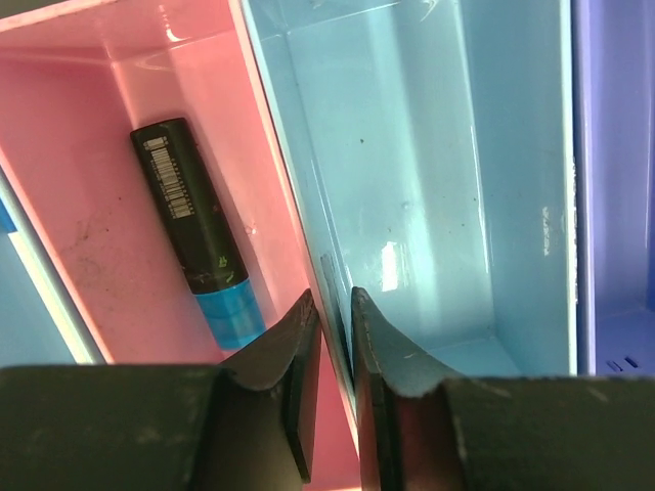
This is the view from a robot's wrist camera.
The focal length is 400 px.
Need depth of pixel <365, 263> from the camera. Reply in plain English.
About 20.3 cm from the camera.
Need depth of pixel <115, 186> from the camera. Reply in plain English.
About 17.4 cm from the camera.
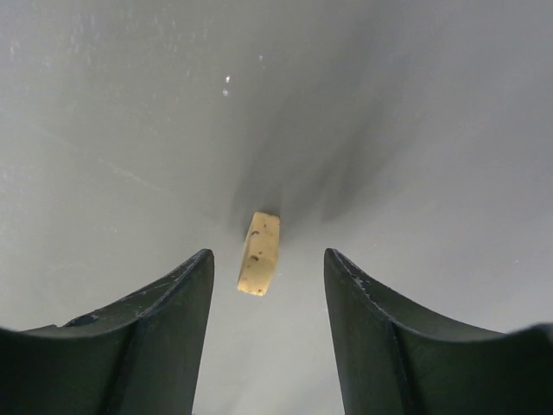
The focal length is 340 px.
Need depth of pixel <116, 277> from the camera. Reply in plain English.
About 18.9 cm from the camera.
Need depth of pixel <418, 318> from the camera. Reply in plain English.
About 7.5 cm from the camera.
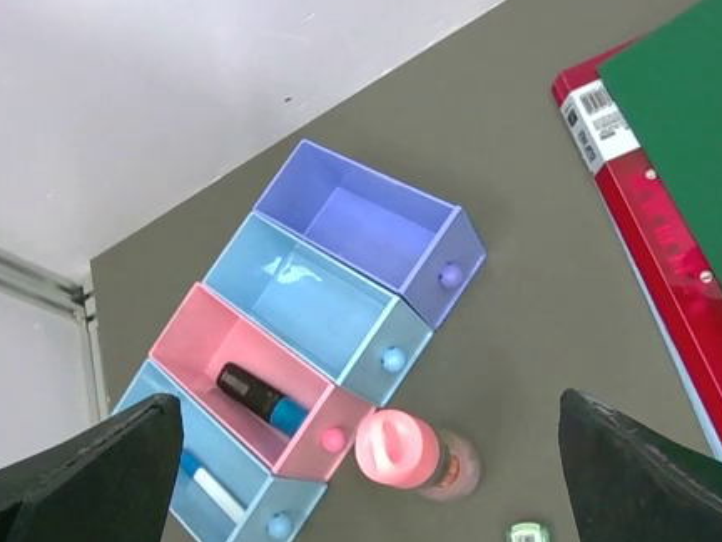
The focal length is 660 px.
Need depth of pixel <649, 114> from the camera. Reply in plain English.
About 48.0 cm from the camera.
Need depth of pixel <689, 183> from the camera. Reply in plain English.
About 45.1 cm from the camera.
